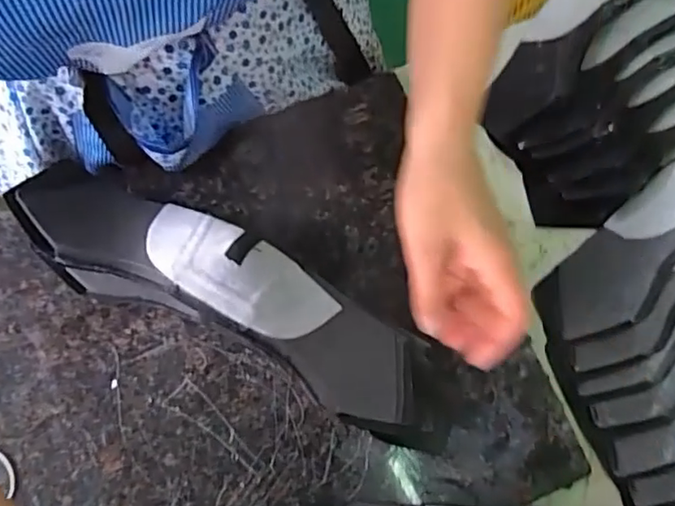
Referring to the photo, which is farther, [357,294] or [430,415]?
[357,294]

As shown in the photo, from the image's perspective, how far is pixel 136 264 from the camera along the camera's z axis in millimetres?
430

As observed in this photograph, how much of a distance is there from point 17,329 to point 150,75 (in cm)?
21.3

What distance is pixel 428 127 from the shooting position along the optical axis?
0.347 metres

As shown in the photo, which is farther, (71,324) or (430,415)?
(71,324)

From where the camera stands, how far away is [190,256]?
0.422 meters

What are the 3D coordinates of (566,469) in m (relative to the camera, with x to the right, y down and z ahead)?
(0.164, 0.156, 0.395)

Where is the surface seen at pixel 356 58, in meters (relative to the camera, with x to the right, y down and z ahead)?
(0.017, -0.167, 0.526)

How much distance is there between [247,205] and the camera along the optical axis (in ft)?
1.539

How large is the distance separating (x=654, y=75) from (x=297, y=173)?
0.977 ft

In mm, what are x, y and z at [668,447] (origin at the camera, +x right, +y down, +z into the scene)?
(238, 141, 397)

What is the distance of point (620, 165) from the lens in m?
0.451

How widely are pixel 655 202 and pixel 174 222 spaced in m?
0.376

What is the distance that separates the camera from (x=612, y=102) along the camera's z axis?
474mm

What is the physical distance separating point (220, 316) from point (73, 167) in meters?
0.170

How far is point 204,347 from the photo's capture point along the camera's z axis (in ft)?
1.419

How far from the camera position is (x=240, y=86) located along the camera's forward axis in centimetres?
43.0

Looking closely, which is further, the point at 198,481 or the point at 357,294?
the point at 357,294

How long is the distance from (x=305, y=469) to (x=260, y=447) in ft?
0.120

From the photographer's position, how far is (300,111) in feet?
1.634

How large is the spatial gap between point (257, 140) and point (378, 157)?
100 mm
